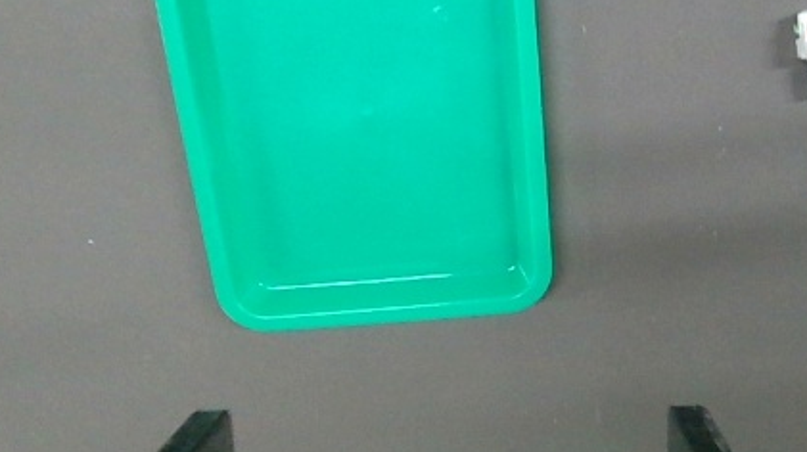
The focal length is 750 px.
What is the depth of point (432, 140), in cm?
57.4
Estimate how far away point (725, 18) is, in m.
0.554
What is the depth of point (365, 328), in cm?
62.0
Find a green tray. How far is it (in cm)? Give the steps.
Position in the image: (347, 16)
Edges: (179, 114), (538, 84)
Span in pixels = √((538 - 179)² + (114 - 84)²) = 360 px
Actual span ≈ 26.2 cm
Depth = focal length × actual span / span in pixels = 750 × 26.2 / 360 = 54.6 cm
